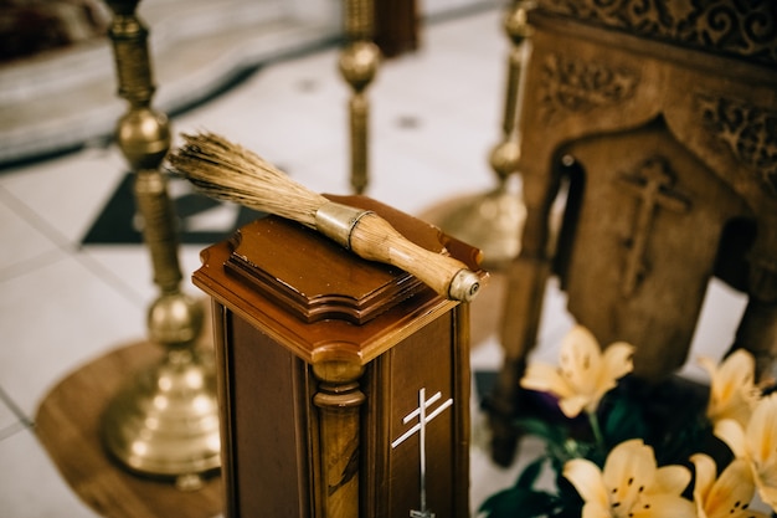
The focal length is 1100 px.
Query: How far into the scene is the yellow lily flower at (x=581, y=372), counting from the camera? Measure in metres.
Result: 1.245 metres.
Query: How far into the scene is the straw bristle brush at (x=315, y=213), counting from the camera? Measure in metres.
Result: 1.092 metres.
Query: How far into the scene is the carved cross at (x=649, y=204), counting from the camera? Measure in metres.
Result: 1.407 metres.
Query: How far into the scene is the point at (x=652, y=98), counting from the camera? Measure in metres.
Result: 1.317 metres.
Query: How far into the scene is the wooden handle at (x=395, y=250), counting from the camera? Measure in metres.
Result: 1.039 metres.
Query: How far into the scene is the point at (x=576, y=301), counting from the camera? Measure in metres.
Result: 1.590 metres.
